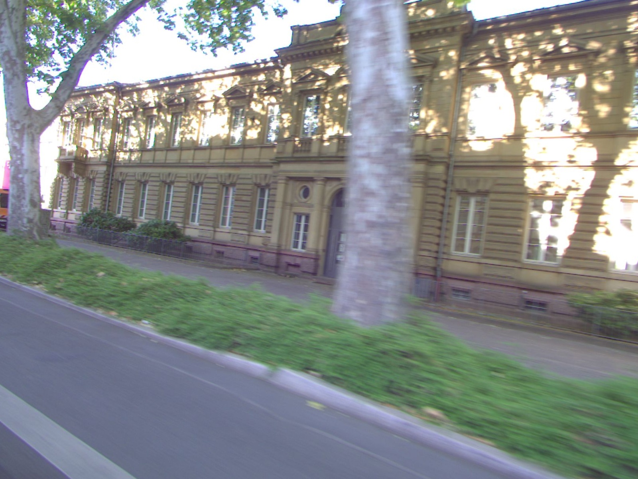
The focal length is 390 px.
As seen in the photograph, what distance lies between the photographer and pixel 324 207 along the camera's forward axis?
682 inches

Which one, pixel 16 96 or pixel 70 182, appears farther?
pixel 70 182

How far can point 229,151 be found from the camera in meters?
21.6

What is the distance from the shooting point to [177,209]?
2327 centimetres

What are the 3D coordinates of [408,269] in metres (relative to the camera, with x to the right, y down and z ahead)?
(1.10, 0.35, 4.79)

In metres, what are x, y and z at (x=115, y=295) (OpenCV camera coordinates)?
(-3.43, 0.92, 6.62)

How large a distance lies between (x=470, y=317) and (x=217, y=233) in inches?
580

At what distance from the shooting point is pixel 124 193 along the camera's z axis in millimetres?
26718

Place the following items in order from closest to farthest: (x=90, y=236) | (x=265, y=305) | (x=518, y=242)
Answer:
1. (x=265, y=305)
2. (x=518, y=242)
3. (x=90, y=236)

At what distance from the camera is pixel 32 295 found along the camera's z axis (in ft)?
24.3

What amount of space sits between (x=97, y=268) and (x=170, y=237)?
41.9ft

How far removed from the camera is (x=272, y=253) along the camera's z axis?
18.2 meters

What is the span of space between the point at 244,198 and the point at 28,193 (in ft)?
36.0

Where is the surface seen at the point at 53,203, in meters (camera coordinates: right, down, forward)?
(-20.32, -2.61, 30.33)

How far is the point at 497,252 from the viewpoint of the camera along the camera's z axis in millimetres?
14082

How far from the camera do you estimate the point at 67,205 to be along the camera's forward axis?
29142mm

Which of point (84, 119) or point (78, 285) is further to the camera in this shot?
point (84, 119)

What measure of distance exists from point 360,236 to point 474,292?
10.8m

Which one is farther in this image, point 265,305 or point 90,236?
point 90,236

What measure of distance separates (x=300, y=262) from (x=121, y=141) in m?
17.4

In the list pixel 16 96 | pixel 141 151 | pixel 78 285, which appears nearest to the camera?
pixel 78 285

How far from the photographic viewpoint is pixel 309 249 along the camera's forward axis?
17.2 metres

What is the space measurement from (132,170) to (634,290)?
2666 centimetres
